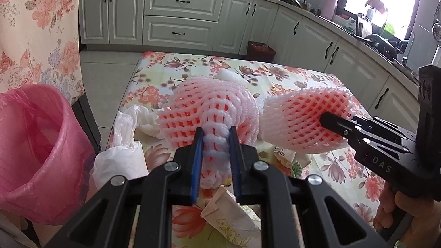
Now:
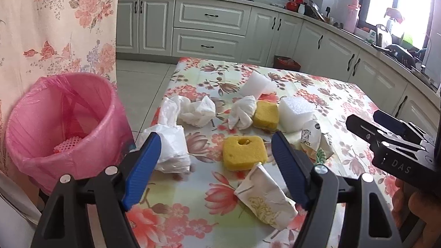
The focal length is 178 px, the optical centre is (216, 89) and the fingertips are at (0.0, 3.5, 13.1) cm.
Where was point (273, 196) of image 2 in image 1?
[242, 223]
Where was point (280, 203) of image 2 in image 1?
[250, 230]
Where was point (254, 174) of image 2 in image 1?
[220, 202]
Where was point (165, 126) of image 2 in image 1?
[120, 147]
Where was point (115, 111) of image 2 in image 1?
[68, 131]
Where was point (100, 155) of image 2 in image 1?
[61, 179]
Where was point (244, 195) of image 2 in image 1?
[212, 217]
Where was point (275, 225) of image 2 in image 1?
[246, 247]
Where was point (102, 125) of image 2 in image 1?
[55, 153]
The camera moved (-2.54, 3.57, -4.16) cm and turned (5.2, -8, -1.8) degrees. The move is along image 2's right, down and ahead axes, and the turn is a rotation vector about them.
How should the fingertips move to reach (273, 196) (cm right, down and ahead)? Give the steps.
Match in image 1: (242, 223)
Lens distortion: too large to triangulate
Depth by eye ~ 17.9 cm
Right of the camera ~ 7.0 cm
Down from the camera ~ 13.0 cm
From the fingertips = (right, down, depth) - fingertips = (7.0, 13.0, 17.9) - (0.0, 3.5, 13.1) = (7.0, 9.5, 4.8) cm
If I closed now, would that point be between the fingertips? no
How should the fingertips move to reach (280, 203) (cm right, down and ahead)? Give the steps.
Match in image 1: (250, 230)
Lens distortion: too large to triangulate
Depth by eye ~ 17.1 cm
Right of the camera ~ 7.8 cm
Down from the camera ~ 13.8 cm
From the fingertips = (right, down, depth) - fingertips = (7.8, 13.8, 17.1) - (0.0, 3.5, 13.1) = (7.8, 10.3, 4.0) cm
If I closed now, would that point be between the fingertips? no
